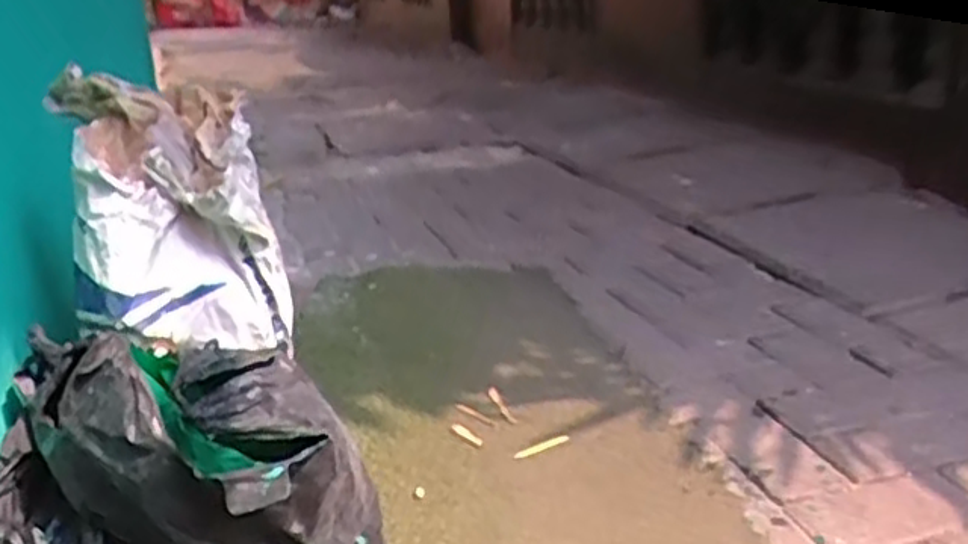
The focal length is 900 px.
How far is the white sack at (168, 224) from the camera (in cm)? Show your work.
Edge pixels: (184, 85), (184, 343)
Physical size: about 27.9 cm
Size in the image = 343 - 85 = 258 px
Distance = focal length * physical size / size in the image = 900 * 27.9 / 258 = 97.3 cm
